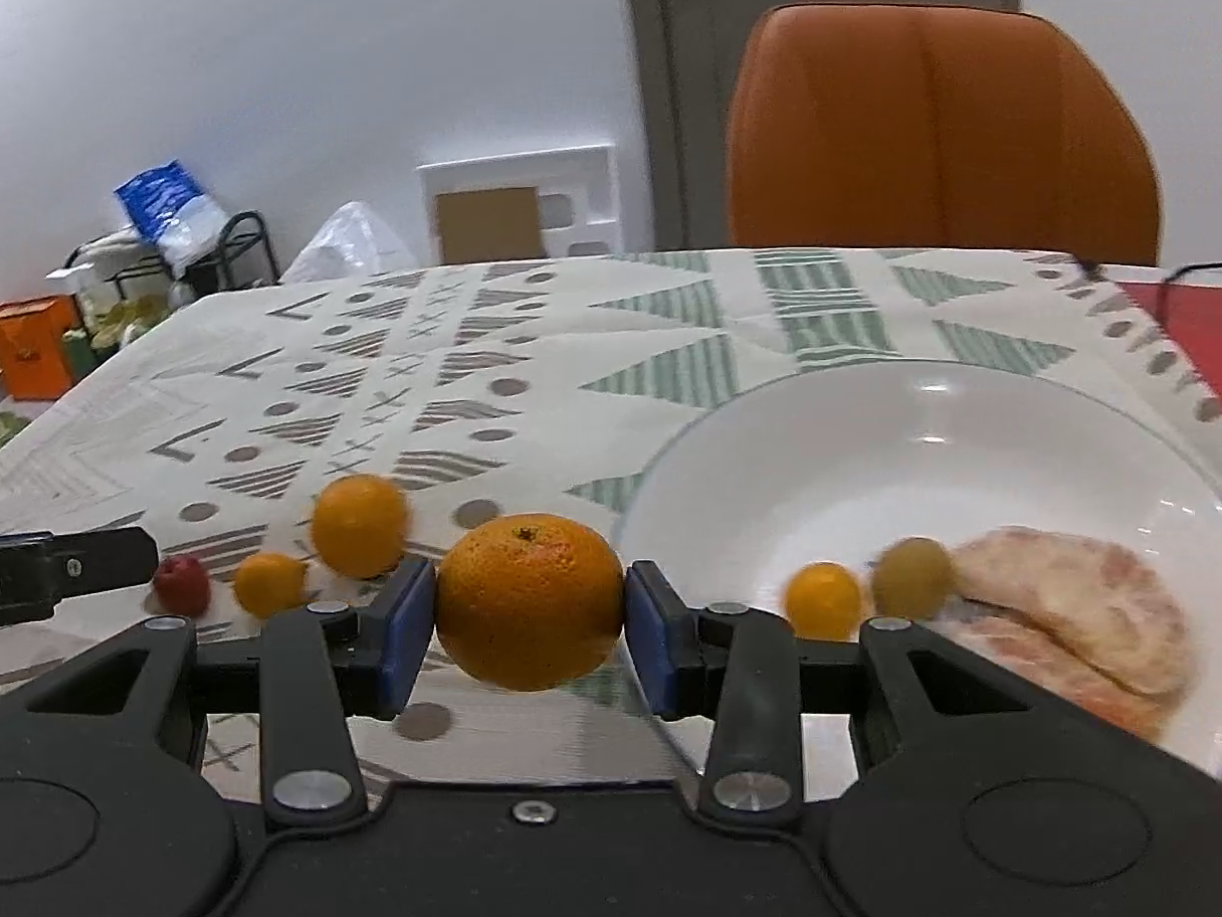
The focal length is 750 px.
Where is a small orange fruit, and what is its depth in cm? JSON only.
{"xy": [532, 590], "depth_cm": 12.4}
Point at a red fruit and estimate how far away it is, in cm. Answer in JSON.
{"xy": [180, 581], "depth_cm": 25.5}
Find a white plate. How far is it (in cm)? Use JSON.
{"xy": [839, 463], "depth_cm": 25.6}
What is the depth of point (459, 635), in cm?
12.7
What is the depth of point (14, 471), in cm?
37.2
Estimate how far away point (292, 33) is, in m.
1.611
